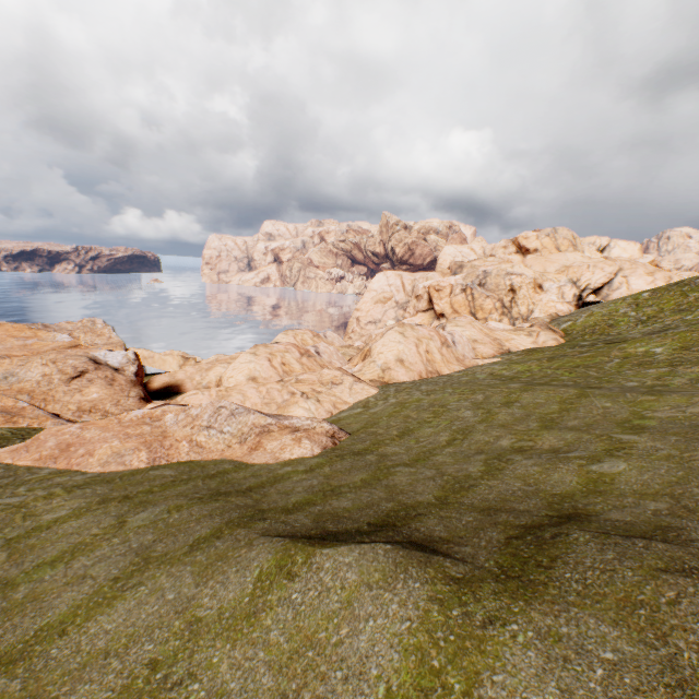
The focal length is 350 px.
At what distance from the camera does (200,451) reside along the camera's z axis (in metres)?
18.2

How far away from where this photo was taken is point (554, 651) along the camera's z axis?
4184 millimetres

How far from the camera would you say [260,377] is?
3309 centimetres

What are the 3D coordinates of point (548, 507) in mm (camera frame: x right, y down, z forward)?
(5204, 4121, 9125)

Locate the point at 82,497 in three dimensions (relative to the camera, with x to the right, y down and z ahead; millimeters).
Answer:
(-10255, 5683, 13422)

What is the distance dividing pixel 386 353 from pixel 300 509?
27.3m

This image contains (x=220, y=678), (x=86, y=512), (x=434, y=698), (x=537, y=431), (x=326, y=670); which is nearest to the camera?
(x=434, y=698)

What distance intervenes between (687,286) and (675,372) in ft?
139

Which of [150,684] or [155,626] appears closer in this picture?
[150,684]

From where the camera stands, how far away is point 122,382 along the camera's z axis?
3325 centimetres

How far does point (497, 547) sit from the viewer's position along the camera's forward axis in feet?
22.7

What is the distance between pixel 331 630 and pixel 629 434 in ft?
46.8

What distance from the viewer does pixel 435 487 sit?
37.9 ft

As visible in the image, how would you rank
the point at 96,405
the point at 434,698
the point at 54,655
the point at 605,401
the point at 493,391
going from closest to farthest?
the point at 434,698 < the point at 54,655 < the point at 605,401 < the point at 493,391 < the point at 96,405

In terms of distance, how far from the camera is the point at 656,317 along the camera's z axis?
50.3m

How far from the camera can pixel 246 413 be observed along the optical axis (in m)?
20.1

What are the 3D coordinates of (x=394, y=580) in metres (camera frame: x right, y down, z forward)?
(0.71, 3.60, 5.45)

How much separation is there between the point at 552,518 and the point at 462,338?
40.3 metres

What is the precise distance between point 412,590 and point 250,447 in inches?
572

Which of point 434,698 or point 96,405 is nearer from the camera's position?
point 434,698

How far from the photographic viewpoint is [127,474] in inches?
622

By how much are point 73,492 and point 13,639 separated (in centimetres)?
874

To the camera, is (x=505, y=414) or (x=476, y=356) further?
(x=476, y=356)
